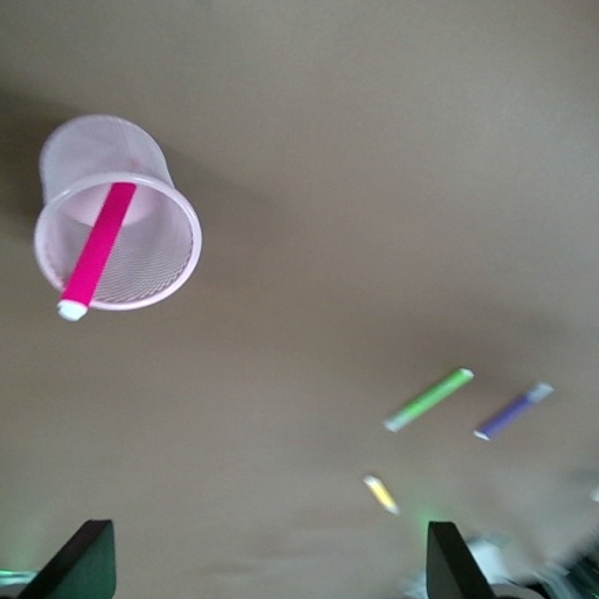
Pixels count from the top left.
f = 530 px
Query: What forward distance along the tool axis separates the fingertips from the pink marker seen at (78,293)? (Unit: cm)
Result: 14.0 cm
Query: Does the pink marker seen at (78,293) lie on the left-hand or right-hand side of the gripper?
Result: left
